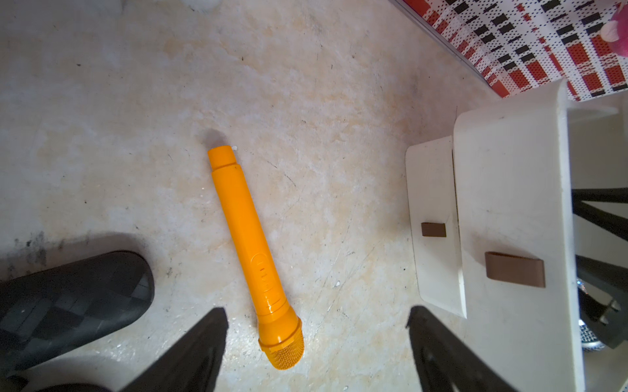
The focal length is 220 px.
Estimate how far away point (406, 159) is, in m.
0.39
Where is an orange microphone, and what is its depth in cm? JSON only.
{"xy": [249, 244], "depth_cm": 23.0}
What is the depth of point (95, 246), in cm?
19.5
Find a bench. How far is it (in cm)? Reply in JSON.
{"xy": [306, 101], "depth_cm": 30.2}
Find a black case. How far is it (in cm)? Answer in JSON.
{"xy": [75, 291], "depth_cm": 16.5}
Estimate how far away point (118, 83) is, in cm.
20.6
